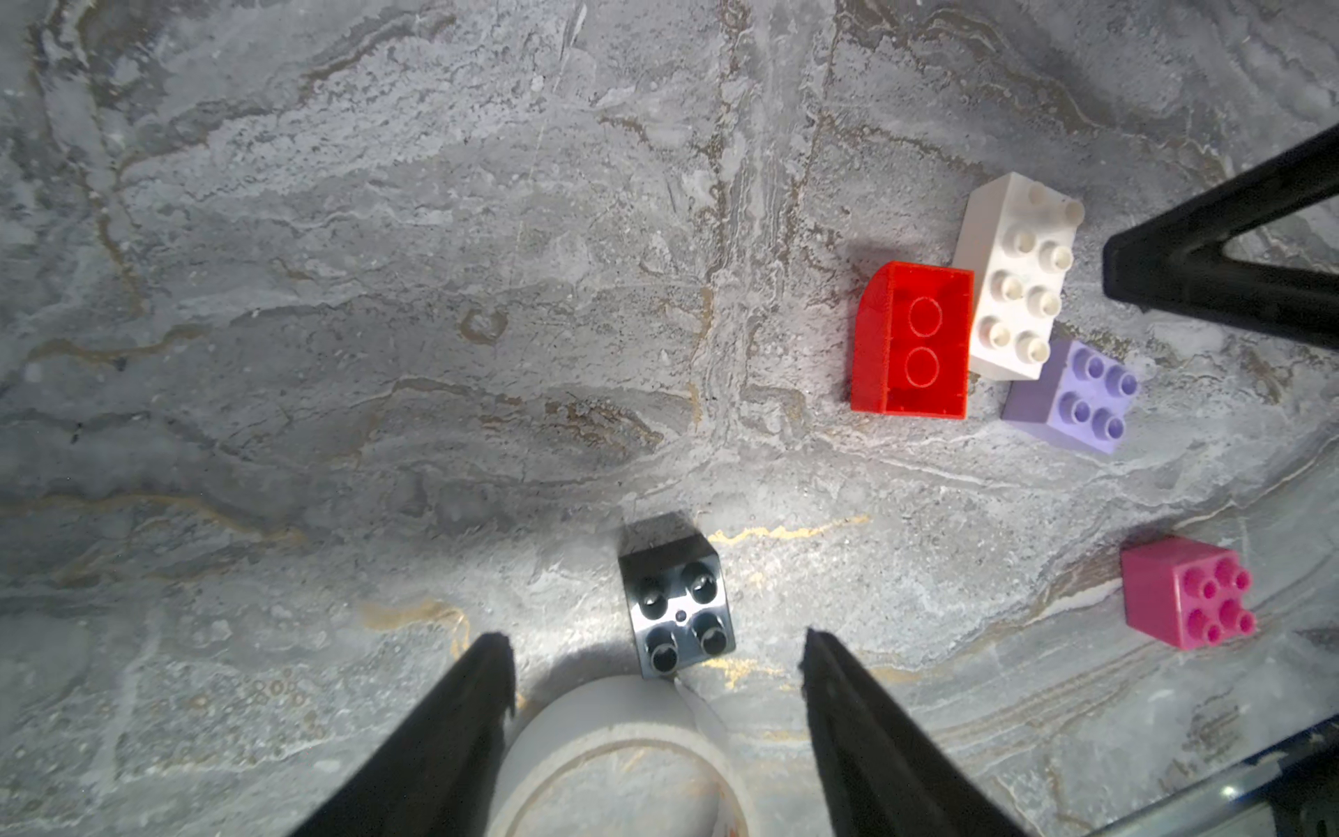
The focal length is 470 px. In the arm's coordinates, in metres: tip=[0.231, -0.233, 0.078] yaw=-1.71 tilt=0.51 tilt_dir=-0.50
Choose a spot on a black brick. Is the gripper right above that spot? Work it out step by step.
Black brick: at (678, 604)
Where the gripper would land: (623, 559)
Gap right in the image ≈ 0.017 m
Gap up in the image ≈ -0.012 m
Image right, in the arm's axes = (cos(yaw), sin(yaw)) = (cos(-1.71), sin(-1.71)) = (-0.139, -0.990)
Image up, in the arm's axes = (-sin(yaw), cos(yaw)) = (0.990, -0.139)
Move = gap right × image right + gap up × image up = 0.017 × (-0.139, -0.990) + (-0.012) × (0.990, -0.139) = (-0.014, -0.015) m
Goal = tip + move = (0.231, -0.233) + (-0.014, -0.015) = (0.217, -0.248) m
Length of the move = √((-0.014)² + (-0.015)²) = 0.021 m
Lined up (within 0.02 m)? 0.021 ≥ 0.02, so no
